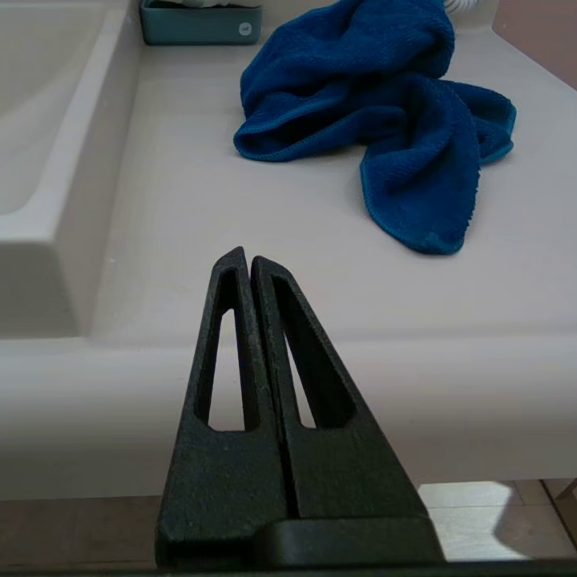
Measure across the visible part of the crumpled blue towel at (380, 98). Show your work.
Actual size: about 17.6 cm
Endpoints: (269, 38), (493, 161)
Size in the image = sqrt((493 - 269)^2 + (161 - 38)^2) = 256 px
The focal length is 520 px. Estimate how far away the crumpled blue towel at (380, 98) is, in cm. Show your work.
Depth = focal length * actual size / size in the image = 520 * 17.6 / 256 = 35.8 cm
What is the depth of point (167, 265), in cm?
27.2
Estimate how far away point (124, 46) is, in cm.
40.1
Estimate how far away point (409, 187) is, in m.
0.318
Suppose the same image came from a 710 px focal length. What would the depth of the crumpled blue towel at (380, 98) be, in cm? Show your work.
Depth = focal length * actual size / size in the image = 710 * 17.6 / 256 = 48.8 cm
